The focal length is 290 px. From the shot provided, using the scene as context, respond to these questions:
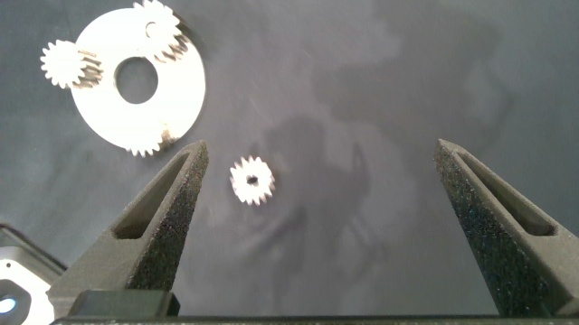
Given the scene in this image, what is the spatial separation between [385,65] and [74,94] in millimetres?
320

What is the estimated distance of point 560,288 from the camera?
6.4 centimetres

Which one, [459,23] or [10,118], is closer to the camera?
[459,23]

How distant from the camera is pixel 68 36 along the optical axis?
11.90 inches

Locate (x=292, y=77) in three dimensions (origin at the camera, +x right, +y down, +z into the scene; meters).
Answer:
(-0.001, -0.088, 0.299)

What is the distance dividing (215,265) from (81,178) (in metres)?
0.177

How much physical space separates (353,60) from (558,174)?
0.802 feet

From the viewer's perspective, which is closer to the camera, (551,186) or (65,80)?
(65,80)

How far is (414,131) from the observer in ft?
0.991

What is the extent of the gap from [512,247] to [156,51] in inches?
12.58

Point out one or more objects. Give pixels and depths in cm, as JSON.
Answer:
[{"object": "smaller gear", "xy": [251, 181], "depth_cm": 29.3}]

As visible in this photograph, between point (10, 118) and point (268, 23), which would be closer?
point (268, 23)

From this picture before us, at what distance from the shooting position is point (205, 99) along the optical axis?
305 mm

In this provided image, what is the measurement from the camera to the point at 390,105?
0.299m

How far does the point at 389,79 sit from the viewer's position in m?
0.296

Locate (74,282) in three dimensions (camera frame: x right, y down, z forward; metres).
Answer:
(-0.049, 0.027, 0.065)

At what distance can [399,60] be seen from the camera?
0.293 m

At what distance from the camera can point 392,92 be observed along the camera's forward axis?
0.298 metres
